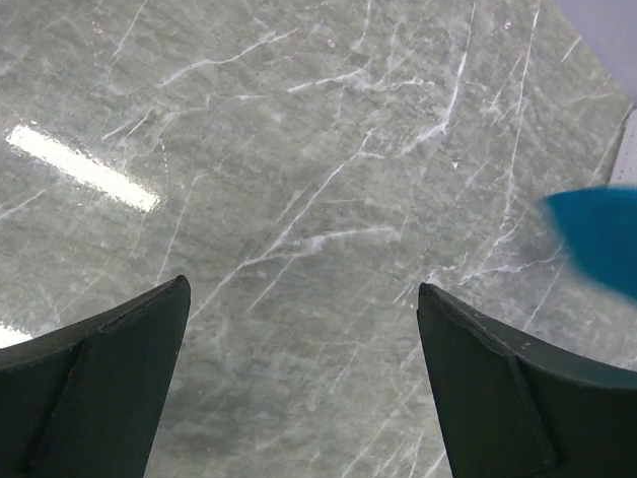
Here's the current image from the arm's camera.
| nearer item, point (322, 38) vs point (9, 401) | Point (9, 401). |
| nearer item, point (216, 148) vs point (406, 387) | Point (216, 148). |
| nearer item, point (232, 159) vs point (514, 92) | Point (232, 159). |
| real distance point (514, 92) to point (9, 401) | 21.1 inches. |
